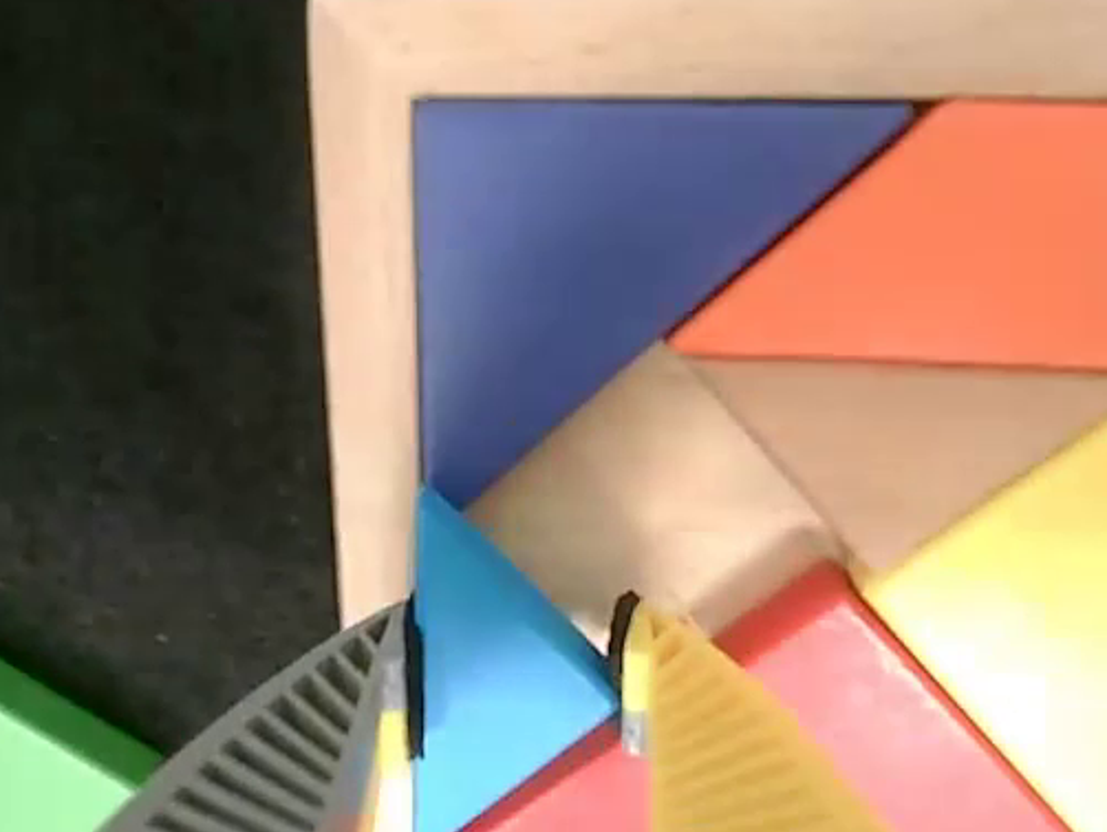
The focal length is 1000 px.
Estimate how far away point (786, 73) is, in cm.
9.9
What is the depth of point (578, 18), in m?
0.099
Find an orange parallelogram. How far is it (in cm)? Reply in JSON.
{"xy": [958, 230], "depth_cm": 10.4}
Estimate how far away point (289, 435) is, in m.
0.126
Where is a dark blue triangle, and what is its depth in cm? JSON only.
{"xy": [563, 254], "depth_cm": 10.8}
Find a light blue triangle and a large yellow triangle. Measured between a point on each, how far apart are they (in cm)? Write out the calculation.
Light blue triangle: at (484, 674), depth ≈ 11.4 cm
Large yellow triangle: at (1046, 674), depth ≈ 12.0 cm
Difference in the image plane ≈ 6.7 cm
Depth difference = 12.0 − 11.4 = 0.6 cm
Total distance = √(difference in the image plane² + depth difference²) = √(6.7² + 0.6²) = 6.7 cm
